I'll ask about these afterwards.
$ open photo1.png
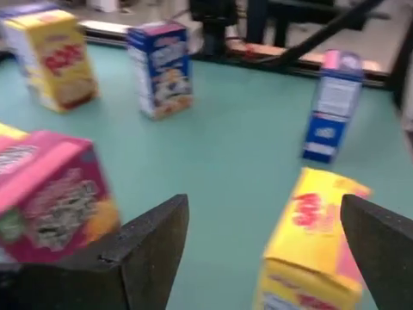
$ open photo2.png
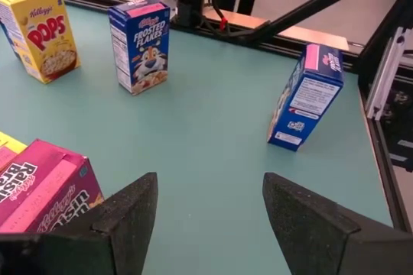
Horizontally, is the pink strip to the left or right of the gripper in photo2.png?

Left

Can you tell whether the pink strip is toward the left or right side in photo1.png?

Left

